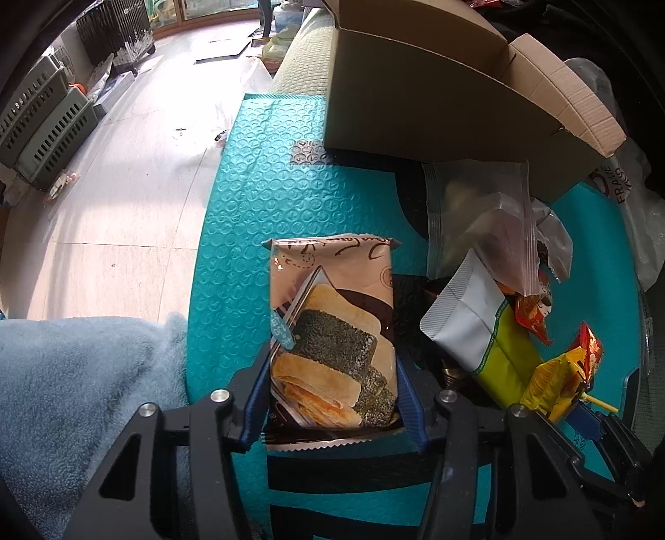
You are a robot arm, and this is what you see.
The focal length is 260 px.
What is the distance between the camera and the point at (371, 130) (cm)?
13.6 cm
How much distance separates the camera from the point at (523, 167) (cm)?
11.8 cm
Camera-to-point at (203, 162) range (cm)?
61.4 cm
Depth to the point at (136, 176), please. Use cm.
58.1 cm
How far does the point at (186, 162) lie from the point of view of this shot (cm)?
60.9 cm
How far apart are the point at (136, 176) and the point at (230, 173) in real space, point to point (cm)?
74.9 cm
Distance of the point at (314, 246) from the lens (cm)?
11.1 cm
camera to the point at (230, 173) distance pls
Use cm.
14.8 cm
